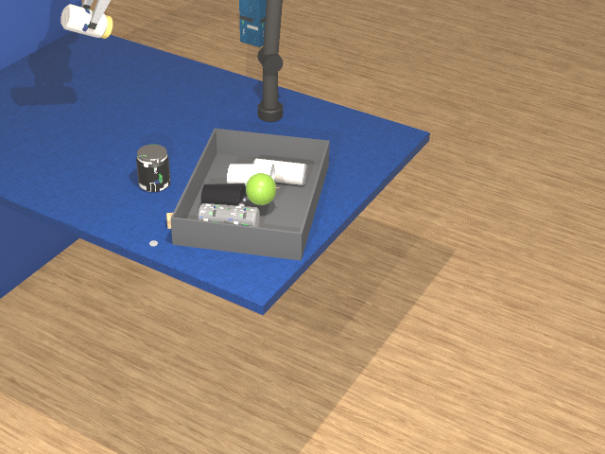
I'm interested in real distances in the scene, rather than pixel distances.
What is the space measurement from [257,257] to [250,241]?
41 millimetres

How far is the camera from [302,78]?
4510 millimetres

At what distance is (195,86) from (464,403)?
1.224 meters

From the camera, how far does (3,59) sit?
2909 mm

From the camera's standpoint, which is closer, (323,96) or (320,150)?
(320,150)

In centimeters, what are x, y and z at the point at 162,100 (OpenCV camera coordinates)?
(-39.9, -35.8, 278.3)

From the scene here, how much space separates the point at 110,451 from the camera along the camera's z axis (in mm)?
2738

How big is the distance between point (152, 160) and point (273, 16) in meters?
0.506

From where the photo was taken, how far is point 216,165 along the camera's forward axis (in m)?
2.515

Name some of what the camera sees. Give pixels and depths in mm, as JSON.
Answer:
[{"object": "cup", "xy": [224, 194], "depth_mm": 2290}]

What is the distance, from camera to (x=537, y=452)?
2760 mm

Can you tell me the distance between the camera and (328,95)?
439.2 cm

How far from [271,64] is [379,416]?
1.062m

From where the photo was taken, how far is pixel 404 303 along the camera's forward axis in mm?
3264

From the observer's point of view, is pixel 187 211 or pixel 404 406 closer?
pixel 187 211

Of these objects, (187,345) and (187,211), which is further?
(187,345)

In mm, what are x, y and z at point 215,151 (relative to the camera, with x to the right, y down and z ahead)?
(-226, -194, 2535)

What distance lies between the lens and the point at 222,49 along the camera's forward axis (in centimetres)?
473.5
